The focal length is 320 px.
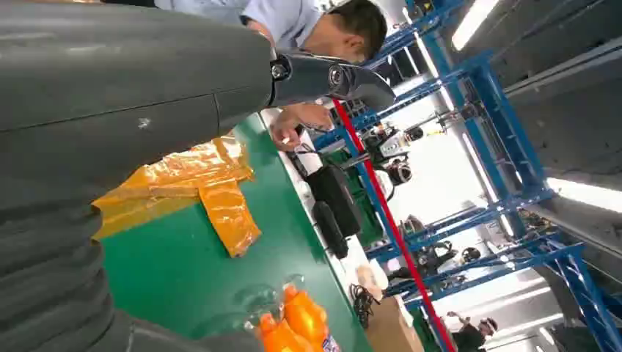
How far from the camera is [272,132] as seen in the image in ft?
2.96

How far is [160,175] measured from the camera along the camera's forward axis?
0.43 meters
